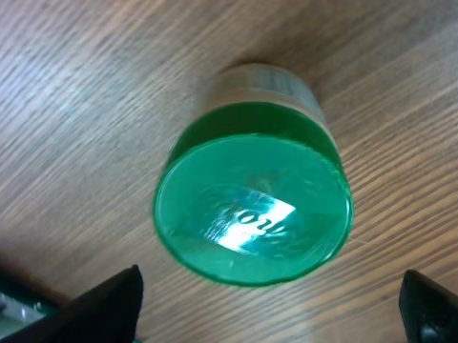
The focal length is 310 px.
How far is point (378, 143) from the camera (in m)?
0.180
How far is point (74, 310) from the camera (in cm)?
6.6
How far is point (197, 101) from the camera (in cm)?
16.4
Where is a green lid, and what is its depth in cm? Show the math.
Position in the image: (253, 205)
Edges: (154, 210), (352, 210)
Size in the image = 352 - 154 = 198 px
Actual size ≈ 6.3 cm
Depth = focal length × actual size / size in the image = 310 × 6.3 / 198 = 9.9 cm
